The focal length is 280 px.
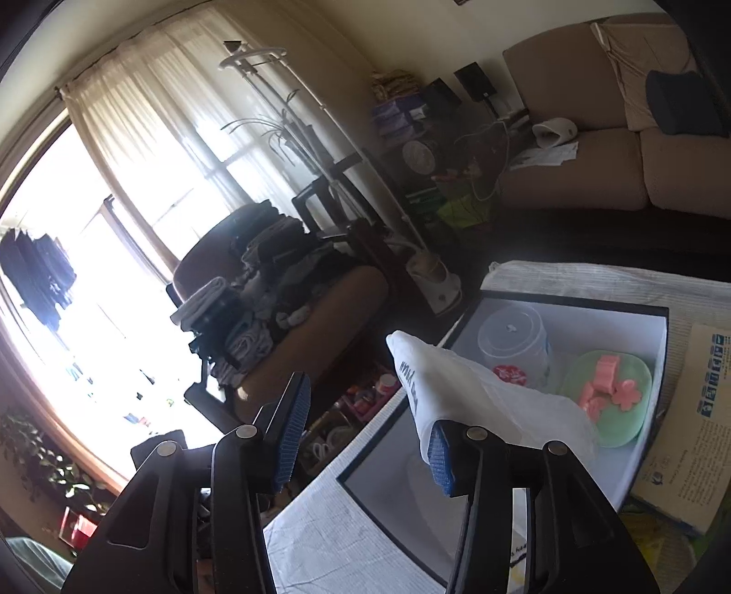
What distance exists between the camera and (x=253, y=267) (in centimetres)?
101.1

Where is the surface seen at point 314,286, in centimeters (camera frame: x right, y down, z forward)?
(-15.9, -5.3, 97.6)

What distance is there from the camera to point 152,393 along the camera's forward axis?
2090mm

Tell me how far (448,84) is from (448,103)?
18.7 centimetres

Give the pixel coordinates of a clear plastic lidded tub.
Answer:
[513, 340]

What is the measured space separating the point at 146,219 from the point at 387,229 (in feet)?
4.288

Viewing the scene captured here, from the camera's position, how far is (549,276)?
42.5 centimetres

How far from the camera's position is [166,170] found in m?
1.122

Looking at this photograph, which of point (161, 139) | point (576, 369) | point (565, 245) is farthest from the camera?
point (161, 139)

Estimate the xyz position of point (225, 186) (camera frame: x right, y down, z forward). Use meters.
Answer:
(-0.722, -0.621, 1.293)

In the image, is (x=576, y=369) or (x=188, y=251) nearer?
(x=576, y=369)

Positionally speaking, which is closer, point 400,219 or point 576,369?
point 576,369

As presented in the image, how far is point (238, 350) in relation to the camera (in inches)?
33.20

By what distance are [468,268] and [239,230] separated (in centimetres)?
107.4

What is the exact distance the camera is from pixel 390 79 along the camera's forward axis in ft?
4.501

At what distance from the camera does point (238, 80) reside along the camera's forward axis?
106.3 centimetres

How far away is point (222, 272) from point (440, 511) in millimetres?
1202

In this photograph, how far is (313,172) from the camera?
1.187 metres
